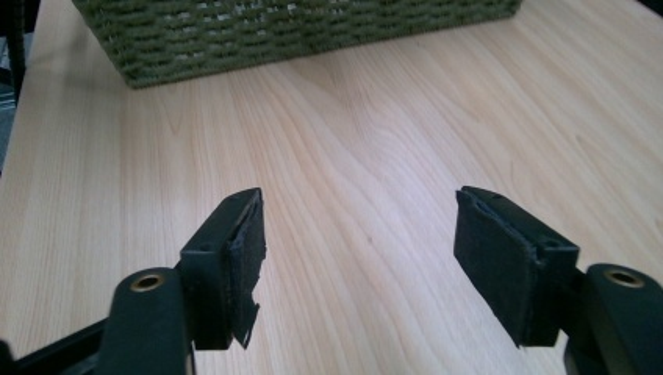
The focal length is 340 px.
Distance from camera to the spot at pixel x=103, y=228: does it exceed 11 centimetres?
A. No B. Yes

B. Yes

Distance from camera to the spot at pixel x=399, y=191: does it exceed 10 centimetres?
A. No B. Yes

B. Yes

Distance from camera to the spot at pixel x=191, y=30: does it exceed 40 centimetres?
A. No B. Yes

A. No

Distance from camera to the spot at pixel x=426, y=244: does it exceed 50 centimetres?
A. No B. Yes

A. No

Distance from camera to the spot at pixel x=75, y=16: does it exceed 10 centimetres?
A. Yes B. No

A. Yes

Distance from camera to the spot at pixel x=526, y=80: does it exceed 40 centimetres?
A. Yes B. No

B. No

